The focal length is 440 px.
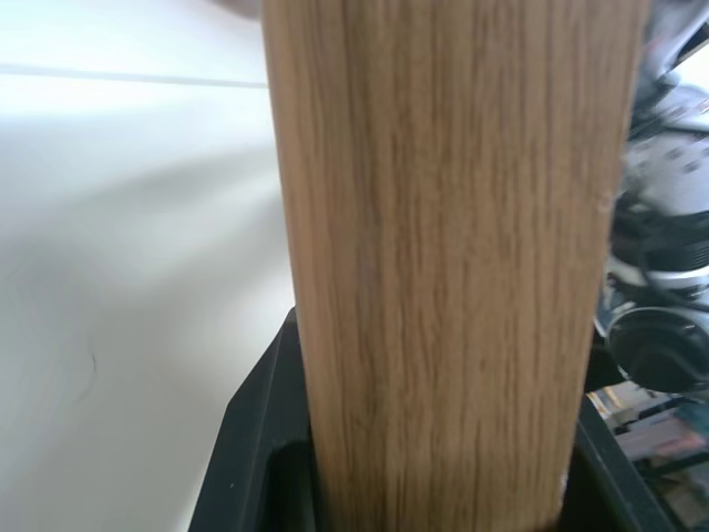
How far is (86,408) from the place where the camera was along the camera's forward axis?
0.549ft

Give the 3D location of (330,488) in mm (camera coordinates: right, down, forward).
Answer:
(-3, 30, 60)

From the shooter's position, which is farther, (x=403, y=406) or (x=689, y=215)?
(x=689, y=215)

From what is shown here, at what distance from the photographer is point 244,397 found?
68 mm

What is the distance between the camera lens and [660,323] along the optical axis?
11.12 inches

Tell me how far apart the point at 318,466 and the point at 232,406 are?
0.02 m

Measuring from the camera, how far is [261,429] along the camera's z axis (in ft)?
0.20

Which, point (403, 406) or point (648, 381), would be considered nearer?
point (403, 406)

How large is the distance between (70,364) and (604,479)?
185mm

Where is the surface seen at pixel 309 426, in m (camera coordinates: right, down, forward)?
(-0.006, 0.022, 0.061)

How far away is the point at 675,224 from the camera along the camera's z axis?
25.7cm

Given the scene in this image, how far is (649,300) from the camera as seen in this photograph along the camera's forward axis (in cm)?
28.4

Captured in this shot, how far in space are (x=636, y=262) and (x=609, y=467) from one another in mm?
266

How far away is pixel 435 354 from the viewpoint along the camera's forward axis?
55mm

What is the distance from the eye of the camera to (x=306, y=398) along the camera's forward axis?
65 mm

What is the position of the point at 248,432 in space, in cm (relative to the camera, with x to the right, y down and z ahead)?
(-1.5, 2.3, 6.1)

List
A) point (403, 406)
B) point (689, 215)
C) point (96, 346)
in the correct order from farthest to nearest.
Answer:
point (689, 215)
point (96, 346)
point (403, 406)

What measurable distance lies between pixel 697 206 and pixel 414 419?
0.901 ft

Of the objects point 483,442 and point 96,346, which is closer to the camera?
point 483,442

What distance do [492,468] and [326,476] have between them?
22 millimetres

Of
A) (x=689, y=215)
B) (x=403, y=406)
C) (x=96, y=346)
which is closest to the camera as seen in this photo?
(x=403, y=406)

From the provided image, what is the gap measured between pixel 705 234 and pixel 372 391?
286mm

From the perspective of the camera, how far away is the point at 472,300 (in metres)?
0.06
